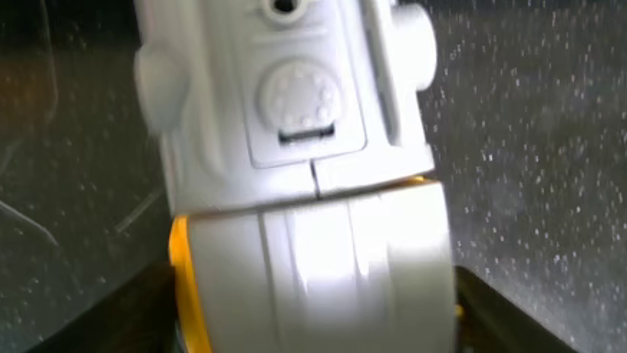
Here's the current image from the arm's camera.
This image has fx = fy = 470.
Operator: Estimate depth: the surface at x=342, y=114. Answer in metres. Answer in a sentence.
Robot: The range from the camera to the surface at x=342, y=114 is 0.075 m.
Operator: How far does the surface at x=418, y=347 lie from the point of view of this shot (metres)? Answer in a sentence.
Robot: The camera's distance to the surface at x=418, y=347 comes out to 0.079 m.
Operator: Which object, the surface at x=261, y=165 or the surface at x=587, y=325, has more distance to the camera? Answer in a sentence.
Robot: Of the surface at x=261, y=165 and the surface at x=587, y=325, the one with the larger depth is the surface at x=587, y=325.
